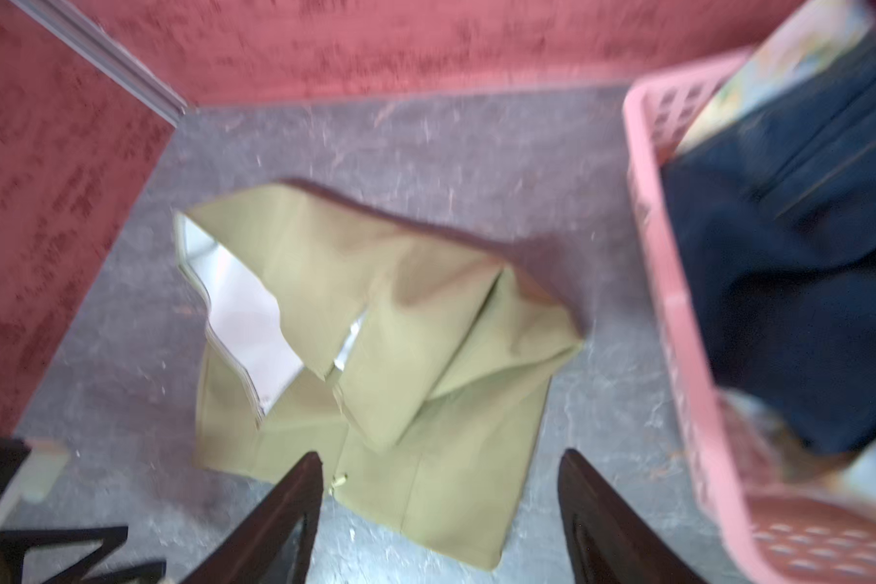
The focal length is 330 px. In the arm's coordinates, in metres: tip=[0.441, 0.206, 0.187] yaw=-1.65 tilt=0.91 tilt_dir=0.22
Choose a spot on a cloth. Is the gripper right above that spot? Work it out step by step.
Cloth: pixel (419, 424)
Going straight down, the gripper lands at: (517, 449)
Error right in the image ~ -0.078 m
Error up in the image ~ 0.016 m
Image right, in the arm's axes = (cos(yaw), sin(yaw)) = (cos(-1.65), sin(-1.65)) = (-0.079, -0.997)
Image up, in the arm's axes = (-sin(yaw), cos(yaw)) = (0.997, -0.079)
Move = error right * image right + error up * image up = -0.078 * (-0.079, -0.997) + 0.016 * (0.997, -0.079) = (0.022, 0.077) m
Target = tip + move = (0.441, 0.206) + (0.022, 0.077) = (0.463, 0.283) m
Distance to move = sqrt(0.022**2 + 0.077**2) = 0.080 m
Lined up (within 0.02 m)? 0.080 >= 0.02, so no
